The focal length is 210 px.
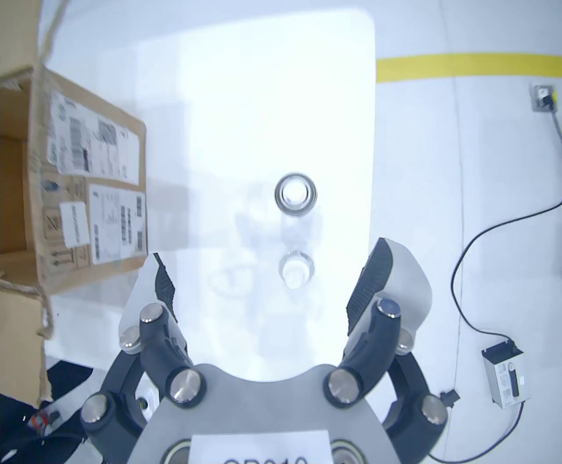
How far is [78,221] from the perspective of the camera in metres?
0.234

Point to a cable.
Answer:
[470,245]

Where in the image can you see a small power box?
(505, 374)

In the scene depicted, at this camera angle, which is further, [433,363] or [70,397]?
[70,397]

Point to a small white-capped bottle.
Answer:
[296,267]

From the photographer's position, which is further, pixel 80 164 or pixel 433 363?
pixel 433 363

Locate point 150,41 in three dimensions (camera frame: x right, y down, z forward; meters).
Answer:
(-0.192, -0.312, 0.323)

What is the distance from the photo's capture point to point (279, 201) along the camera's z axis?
22.5cm

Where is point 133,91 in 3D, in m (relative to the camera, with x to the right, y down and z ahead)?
(-0.222, -0.232, 0.335)

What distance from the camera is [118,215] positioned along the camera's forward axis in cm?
29.1

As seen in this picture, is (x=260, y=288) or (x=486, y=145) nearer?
(x=260, y=288)

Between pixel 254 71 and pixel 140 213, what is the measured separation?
276 millimetres

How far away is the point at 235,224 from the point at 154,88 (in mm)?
255

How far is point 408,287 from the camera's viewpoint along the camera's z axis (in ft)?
0.262

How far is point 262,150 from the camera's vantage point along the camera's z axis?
1.007 feet

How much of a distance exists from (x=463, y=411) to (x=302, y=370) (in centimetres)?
100.8

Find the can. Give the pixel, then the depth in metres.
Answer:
(296, 193), 0.206 metres

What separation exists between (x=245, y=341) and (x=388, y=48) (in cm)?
113.4

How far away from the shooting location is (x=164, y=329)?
0.242 feet

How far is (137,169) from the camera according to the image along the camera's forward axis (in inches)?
12.70

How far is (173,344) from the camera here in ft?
0.236
